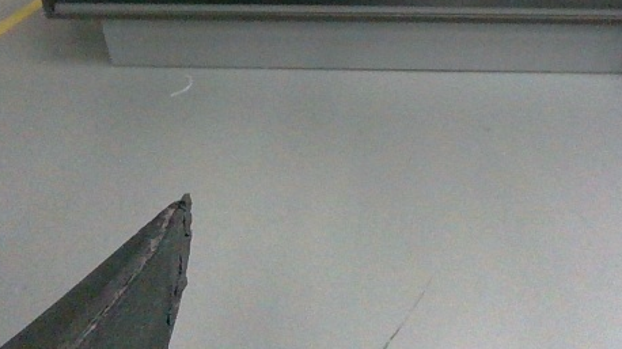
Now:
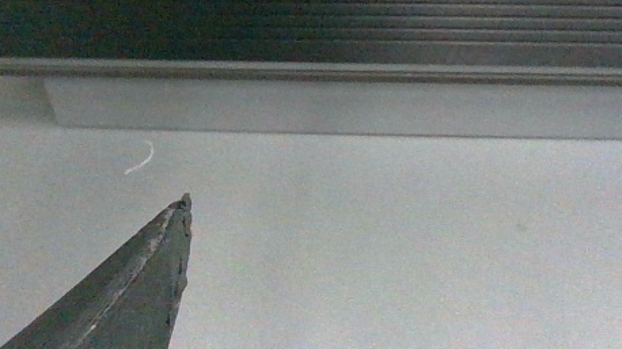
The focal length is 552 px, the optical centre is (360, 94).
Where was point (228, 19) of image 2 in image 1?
out of view
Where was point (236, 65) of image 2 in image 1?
[260, 9]
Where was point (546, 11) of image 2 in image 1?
out of view
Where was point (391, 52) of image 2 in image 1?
out of view
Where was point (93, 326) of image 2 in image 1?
on the gripper
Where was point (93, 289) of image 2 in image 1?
on the gripper
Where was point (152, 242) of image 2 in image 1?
on the gripper
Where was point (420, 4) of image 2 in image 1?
out of view
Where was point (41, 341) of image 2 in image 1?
on the gripper
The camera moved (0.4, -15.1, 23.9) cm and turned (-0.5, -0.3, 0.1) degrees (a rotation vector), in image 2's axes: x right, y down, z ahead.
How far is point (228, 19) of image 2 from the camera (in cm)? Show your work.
Match in image 1: out of view, so can't triangulate
Estimated depth: about 93.7 cm
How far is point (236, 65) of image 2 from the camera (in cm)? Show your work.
Match in image 1: (260, 9)
Lens distortion: small
Without the rotation = (260, 9) rotated by (0.5, 0.3, -0.1) degrees = (263, 4)
Parallax in y = 4 - 65 = -61 px
Pixels from centre = 4 - 94 = -90 px
Depth = (focal length * move down - pixels from centre * move ahead) / parallax = (552 * (-15.1) - (-90) * 23.9) / (-61) = (-8335.2 - (-2151)) / (-61) = -6184.2 / (-61) = 101.4 cm
